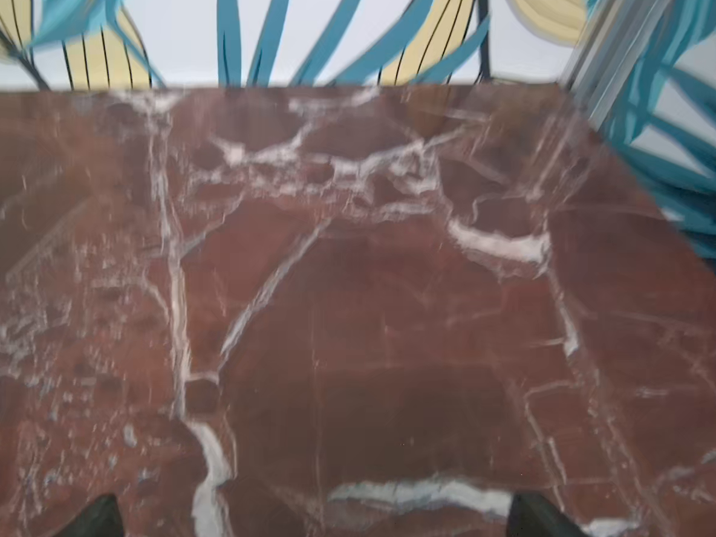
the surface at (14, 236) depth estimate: 0.237 m
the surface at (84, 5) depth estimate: 0.331 m
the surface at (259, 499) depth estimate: 0.168 m
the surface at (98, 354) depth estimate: 0.198 m
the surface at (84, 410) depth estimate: 0.180 m
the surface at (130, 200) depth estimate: 0.267 m
